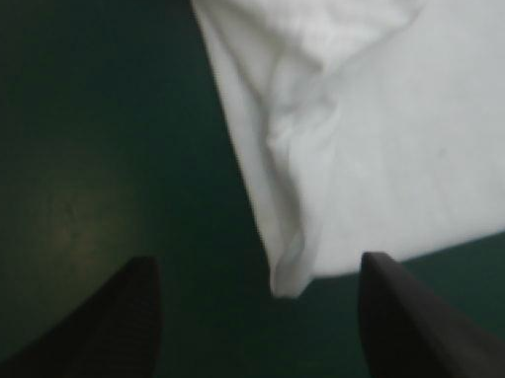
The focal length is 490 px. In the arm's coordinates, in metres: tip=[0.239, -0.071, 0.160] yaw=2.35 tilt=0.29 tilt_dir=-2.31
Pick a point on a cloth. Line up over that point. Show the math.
Cloth: at (396, 86)
Spot straight below the gripper: (262, 222)
Gap right in the picture ≈ 0.056 m
Gap up in the picture ≈ 0.053 m
Picture right, in the arm's axes = (cos(yaw), sin(yaw)) = (cos(2.35), sin(2.35)) = (-0.703, 0.711)
Picture up, in the arm's axes = (-sin(yaw), cos(yaw)) = (-0.711, -0.703)
Move = gap right × picture right + gap up × picture up = 0.056 × (-0.703, 0.711) + 0.053 × (-0.711, -0.703) = (-0.077, 0.003) m
New position = tip + move = (0.239, -0.071) + (-0.077, 0.003) = (0.162, -0.068) m
Distance to move = √((-0.077)² + 0.003²) = 0.077 m
Lined up already (within 0.02 m)? 0.077 ≥ 0.02, so no
